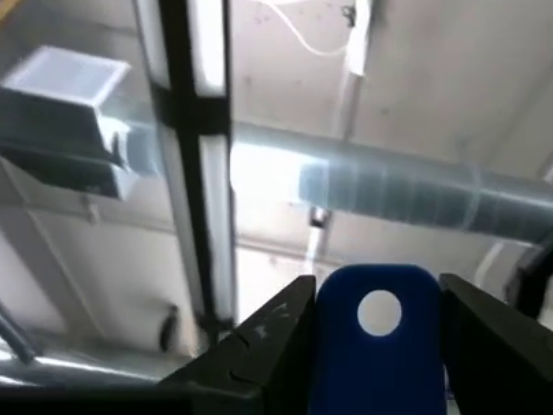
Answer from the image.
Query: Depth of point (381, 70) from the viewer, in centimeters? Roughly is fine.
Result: approx. 186cm
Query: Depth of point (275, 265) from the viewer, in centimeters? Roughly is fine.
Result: approx. 313cm
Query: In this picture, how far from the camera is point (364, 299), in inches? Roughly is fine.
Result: approx. 4in
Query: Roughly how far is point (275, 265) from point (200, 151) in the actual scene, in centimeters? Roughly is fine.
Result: approx. 193cm
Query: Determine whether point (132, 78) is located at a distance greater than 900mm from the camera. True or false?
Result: true
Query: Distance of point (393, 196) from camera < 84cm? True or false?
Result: false
